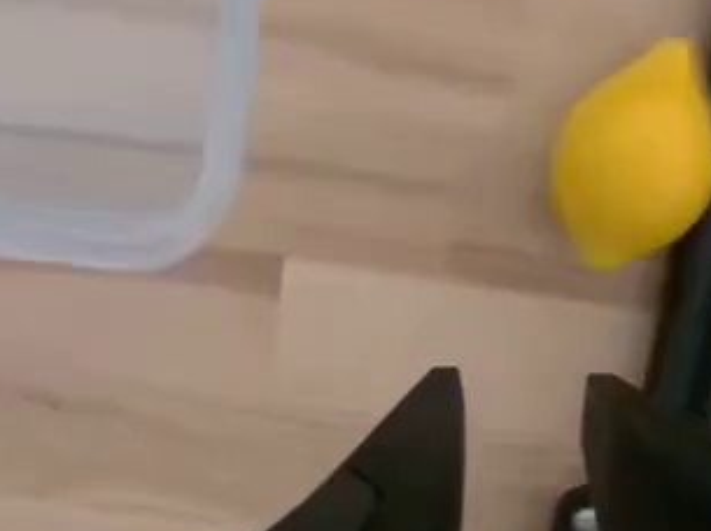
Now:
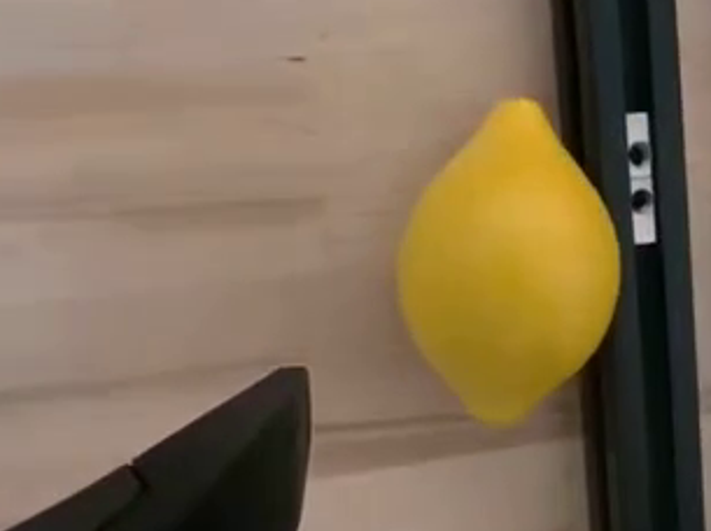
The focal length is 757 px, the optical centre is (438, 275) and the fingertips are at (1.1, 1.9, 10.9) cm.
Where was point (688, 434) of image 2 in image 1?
out of view
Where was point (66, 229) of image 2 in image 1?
[334, 59]
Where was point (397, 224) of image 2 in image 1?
[562, 114]
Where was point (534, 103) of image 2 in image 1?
[688, 44]
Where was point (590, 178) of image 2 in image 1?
out of view
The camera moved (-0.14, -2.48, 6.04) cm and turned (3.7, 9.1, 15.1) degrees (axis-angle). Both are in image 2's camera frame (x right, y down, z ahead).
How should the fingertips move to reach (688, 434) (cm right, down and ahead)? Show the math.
Same point in image 1: out of view, so can't triangulate
Depth by eye: about 16.9 cm
Right of the camera = (x - centre x) * depth / focal length = (688 - 438) * 16.9 / 757 = 5.6 cm
Down from the camera = (y - centre y) * depth / focal length = (434 - 275) * 16.9 / 757 = 3.5 cm
From the fingertips = (right, down, depth) - fingertips = (5.6, 3.5, 16.9) - (1.1, 1.9, 10.9) = (4.5, 1.6, 6.0) cm
Between the fingers? no
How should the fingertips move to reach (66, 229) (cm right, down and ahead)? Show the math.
Same point in image 1: (334, 59)
Lens distortion: small
Without the rotation = (334, 59) rotated by (-3.7, -9.1, -15.1) degrees = (163, 154)
Disparity in x = 163 - 66 = 97 px
Pixels from centre = 163 - 438 = -275 px
Depth = (focal length * move right - pixels from centre * move ahead) / disparity = (757 * (-0.14) - (-275) * 6.04) / 97 = (-105.98 - (-1661)) / 97 = 1555.02 / 97 = 16.0 cm
Right of the camera = (x - centre x) * depth / focal length = (66 - 438) * 16.0 / 757 = -7.9 cm
Down from the camera = (y - centre y) * depth / focal length = (229 - 275) * 16.0 / 757 = -1.0 cm
From the fingertips = (right, down, depth) - fingertips = (-7.9, -1.0, 16.0) - (1.1, 1.9, 10.9) = (-9.0, -2.9, 5.1) cm
Between the fingers? no
